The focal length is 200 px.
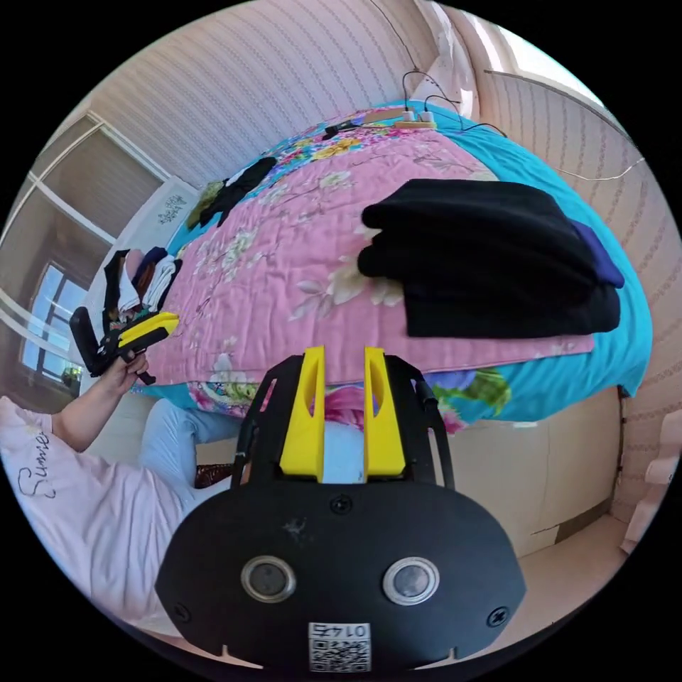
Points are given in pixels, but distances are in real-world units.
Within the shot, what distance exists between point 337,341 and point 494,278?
0.25 metres

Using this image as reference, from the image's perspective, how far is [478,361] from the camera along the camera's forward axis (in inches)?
8.69

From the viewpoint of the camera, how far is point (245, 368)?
38.1 centimetres

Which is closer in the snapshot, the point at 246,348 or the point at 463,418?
the point at 463,418

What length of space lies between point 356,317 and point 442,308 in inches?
5.33

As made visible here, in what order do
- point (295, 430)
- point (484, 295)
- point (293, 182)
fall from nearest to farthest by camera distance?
point (295, 430)
point (484, 295)
point (293, 182)

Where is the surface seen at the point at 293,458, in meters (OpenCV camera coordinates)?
(-0.017, 0.038, 0.061)

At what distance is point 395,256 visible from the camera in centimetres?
27.8

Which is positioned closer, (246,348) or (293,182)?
(246,348)

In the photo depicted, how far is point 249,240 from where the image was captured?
22.23 inches

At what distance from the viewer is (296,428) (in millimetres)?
72

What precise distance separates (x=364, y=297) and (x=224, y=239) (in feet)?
2.45

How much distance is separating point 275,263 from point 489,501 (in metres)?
1.18

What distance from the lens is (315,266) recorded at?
392 mm

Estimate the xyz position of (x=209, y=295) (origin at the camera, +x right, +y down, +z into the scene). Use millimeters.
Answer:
(-422, -163, 538)

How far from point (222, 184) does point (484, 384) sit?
1936 millimetres

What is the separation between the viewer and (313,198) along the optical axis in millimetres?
505

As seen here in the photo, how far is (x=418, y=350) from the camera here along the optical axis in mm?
258

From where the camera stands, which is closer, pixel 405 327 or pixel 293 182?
pixel 405 327

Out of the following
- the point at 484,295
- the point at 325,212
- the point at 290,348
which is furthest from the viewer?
the point at 325,212

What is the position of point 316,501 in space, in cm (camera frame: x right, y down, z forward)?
(-0.7, 4.2, 4.4)

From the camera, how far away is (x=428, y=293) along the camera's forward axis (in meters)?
0.26

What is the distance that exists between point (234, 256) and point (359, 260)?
486mm
